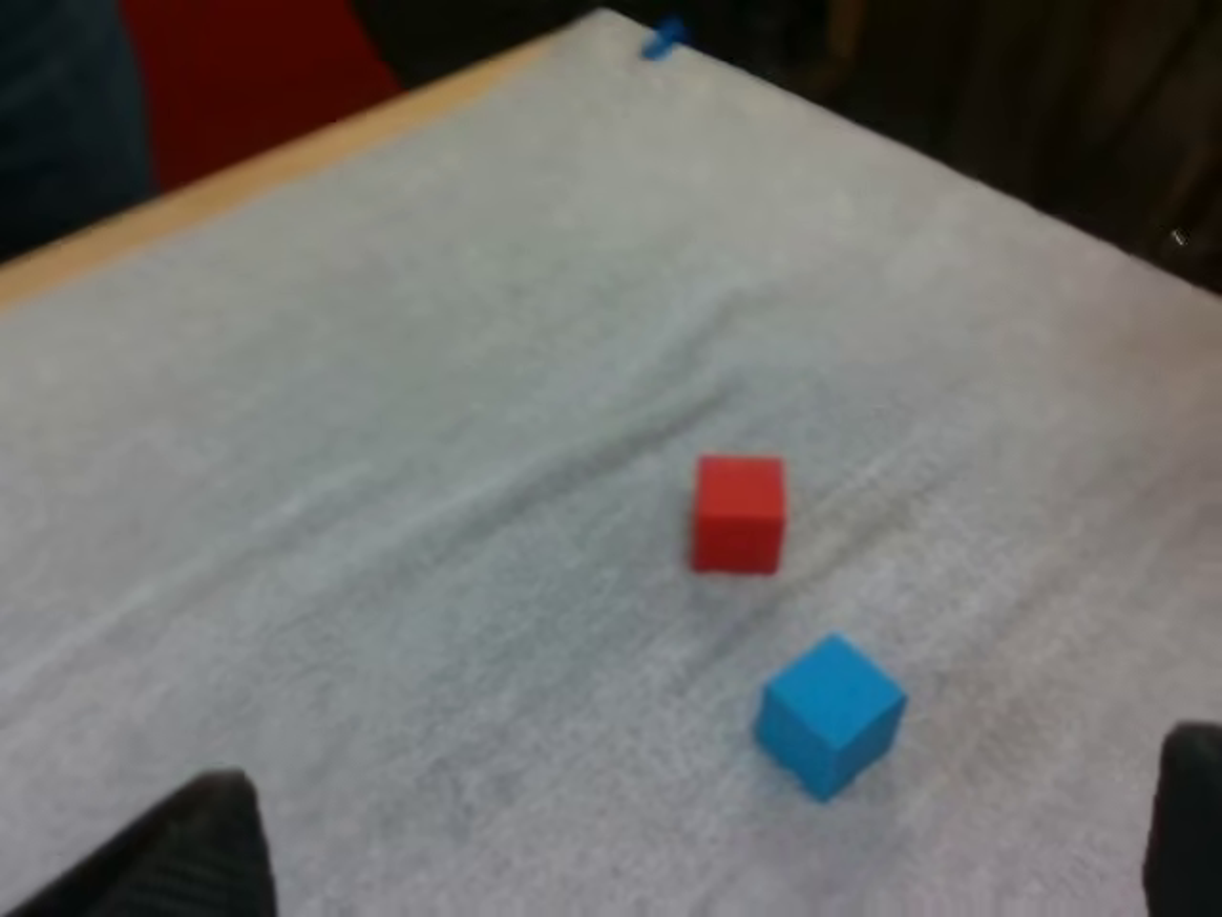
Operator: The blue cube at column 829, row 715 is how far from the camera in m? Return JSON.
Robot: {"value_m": 0.457}
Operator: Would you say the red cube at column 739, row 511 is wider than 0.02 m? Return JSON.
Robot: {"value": true}
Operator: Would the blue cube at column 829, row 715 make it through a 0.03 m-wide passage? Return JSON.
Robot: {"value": false}
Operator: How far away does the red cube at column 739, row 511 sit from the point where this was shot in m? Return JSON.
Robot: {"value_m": 0.537}
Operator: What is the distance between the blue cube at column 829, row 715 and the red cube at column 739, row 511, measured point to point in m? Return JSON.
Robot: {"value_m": 0.115}
